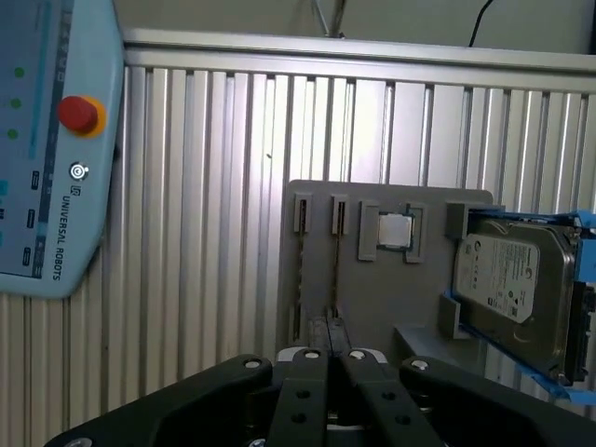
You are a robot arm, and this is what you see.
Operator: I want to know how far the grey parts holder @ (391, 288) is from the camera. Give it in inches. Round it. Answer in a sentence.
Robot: Seen from the camera, the grey parts holder @ (391, 288) lies at a depth of 15 inches.
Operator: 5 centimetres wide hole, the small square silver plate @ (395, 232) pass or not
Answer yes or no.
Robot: yes
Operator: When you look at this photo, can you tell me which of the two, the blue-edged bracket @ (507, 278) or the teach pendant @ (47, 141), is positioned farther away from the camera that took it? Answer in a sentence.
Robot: Of the blue-edged bracket @ (507, 278) and the teach pendant @ (47, 141), the camera is farther from the teach pendant.
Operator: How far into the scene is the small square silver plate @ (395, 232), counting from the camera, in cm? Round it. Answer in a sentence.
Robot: From where the picture was taken, the small square silver plate @ (395, 232) is about 36 centimetres away.
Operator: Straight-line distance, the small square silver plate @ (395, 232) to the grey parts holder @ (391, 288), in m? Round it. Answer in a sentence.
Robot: The 3D distance between the small square silver plate @ (395, 232) and the grey parts holder @ (391, 288) comes to 0.06 metres.
